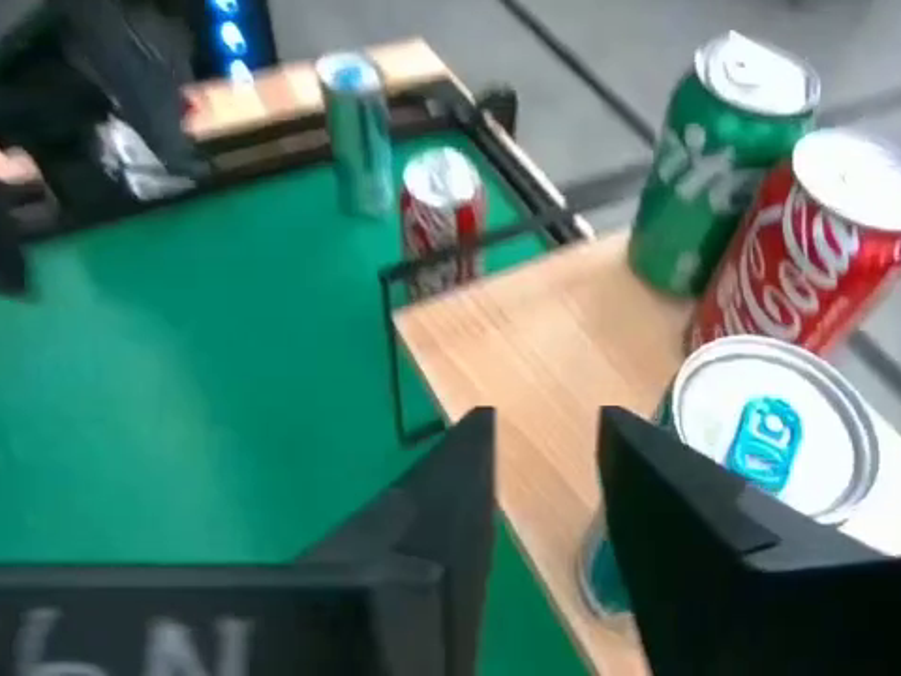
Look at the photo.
Operator: I'm wondering whether the blue-tabbed can at pixel [348, 74] is less wide than 33 mm.
Robot: no
Operator: In the real world, how long is the blue-tabbed can at pixel [348, 74] (mm)? Digits only.
Robot: 142
Operator: I'd like the distance from the camera to the green can at pixel [744, 96]. In mm, please. Digits only.
Robot: 254
Operator: Need to know the nearer one: the blue-tabbed can at pixel [348, 74] or the red Coca-Cola can at pixel [828, 243].
Robot: red Coca-Cola can
